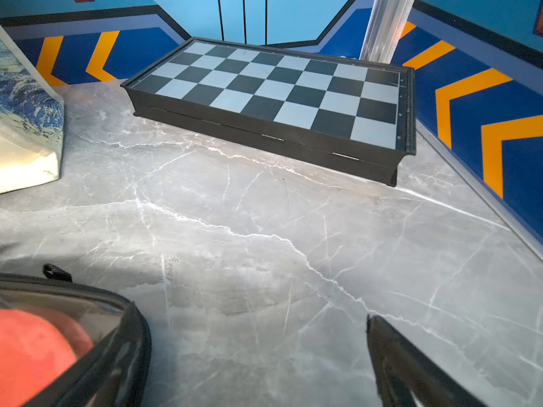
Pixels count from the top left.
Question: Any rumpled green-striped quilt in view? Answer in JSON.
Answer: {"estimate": false}

